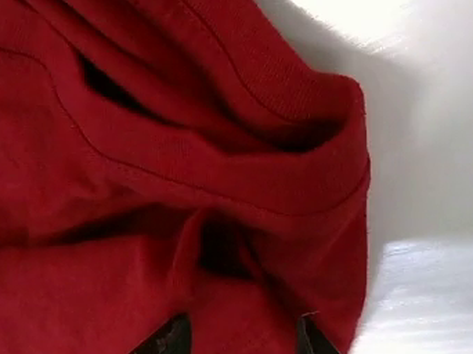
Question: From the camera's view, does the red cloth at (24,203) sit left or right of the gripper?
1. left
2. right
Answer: 1. left

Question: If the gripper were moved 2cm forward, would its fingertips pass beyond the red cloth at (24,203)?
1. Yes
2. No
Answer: 2. No

